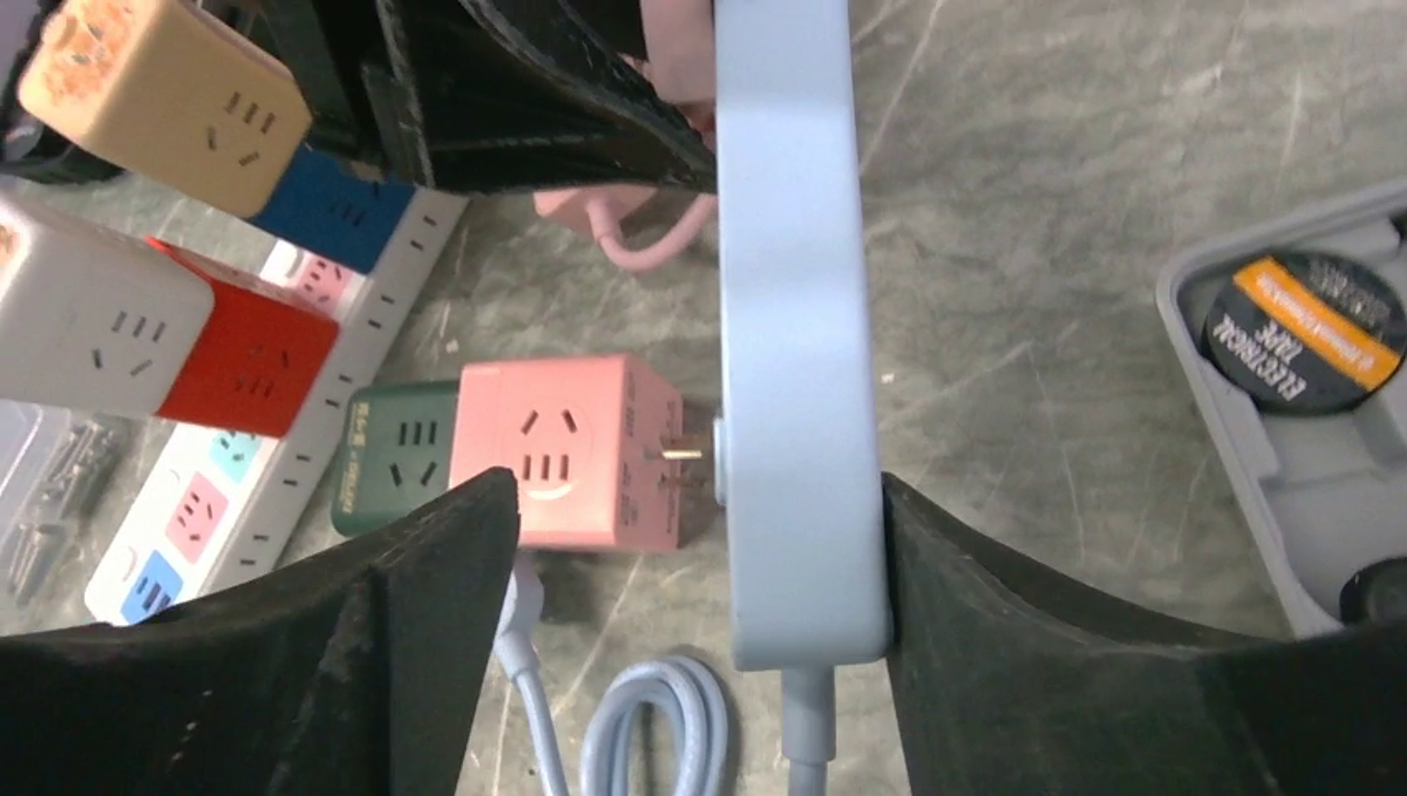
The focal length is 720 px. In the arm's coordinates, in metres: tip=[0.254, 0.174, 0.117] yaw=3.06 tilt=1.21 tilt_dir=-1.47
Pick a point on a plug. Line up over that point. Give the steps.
Plug: at (569, 422)
Spot straight below the gripper: (839, 534)
Offset right in the image ~ -0.066 m
Offset up in the image ~ 0.031 m
Image right, in the arm's axes = (cos(yaw), sin(yaw)) = (cos(3.06), sin(3.06)) = (-0.997, 0.082)
Image up, in the arm's axes = (-sin(yaw), cos(yaw)) = (-0.082, -0.997)
Move = offset right * image right + offset up * image up = -0.066 * (-0.997, 0.082) + 0.031 * (-0.082, -0.997) = (0.063, -0.036) m
Goal = tip + move = (0.254, 0.174) + (0.063, -0.036) = (0.317, 0.138) m
Length of the move = sqrt(0.063**2 + (-0.036)**2) = 0.073 m
Lined up before the move (within 0.02 m)? 0.073 >= 0.02, so no
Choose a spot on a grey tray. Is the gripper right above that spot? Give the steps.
Grey tray: at (1316, 468)
Spot straight below the gripper: (839, 534)
Offset right in the image ~ 0.131 m
Offset up in the image ~ 0.011 m
Image right, in the arm's axes = (cos(yaw), sin(yaw)) = (cos(3.06), sin(3.06)) = (-0.997, 0.082)
Image up, in the arm's axes = (-sin(yaw), cos(yaw)) = (-0.082, -0.997)
Move = offset right * image right + offset up * image up = 0.131 * (-0.997, 0.082) + 0.011 * (-0.082, -0.997) = (-0.132, 0.000) m
Goal = tip + move = (0.254, 0.174) + (-0.132, 0.000) = (0.122, 0.174) m
Length of the move = sqrt((-0.132)**2 + 0.000**2) = 0.132 m
Lined up (within 0.02 m)? 0.132 >= 0.02, so no
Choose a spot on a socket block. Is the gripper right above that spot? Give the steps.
Socket block: at (394, 465)
Spot straight below the gripper: (839, 534)
Offset right in the image ~ -0.138 m
Offset up in the image ~ 0.023 m
Image right, in the arm's axes = (cos(yaw), sin(yaw)) = (cos(3.06), sin(3.06)) = (-0.997, 0.082)
Image up, in the arm's axes = (-sin(yaw), cos(yaw)) = (-0.082, -0.997)
Move = offset right * image right + offset up * image up = -0.138 * (-0.997, 0.082) + 0.023 * (-0.082, -0.997) = (0.136, -0.034) m
Goal = tip + move = (0.254, 0.174) + (0.136, -0.034) = (0.390, 0.140) m
Length of the move = sqrt(0.136**2 + (-0.034)**2) = 0.140 m
Lined up (within 0.02 m)? 0.140 >= 0.02, so no
